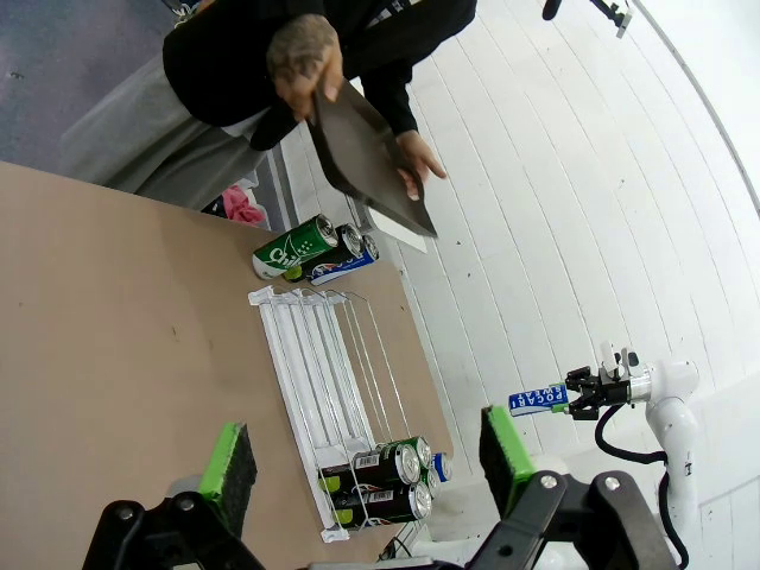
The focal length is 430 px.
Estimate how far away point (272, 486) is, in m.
0.498
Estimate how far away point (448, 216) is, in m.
2.184
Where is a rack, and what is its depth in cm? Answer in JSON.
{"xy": [323, 335], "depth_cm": 73.2}
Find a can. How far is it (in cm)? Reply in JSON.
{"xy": [315, 236], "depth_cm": 58.2}
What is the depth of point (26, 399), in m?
0.262
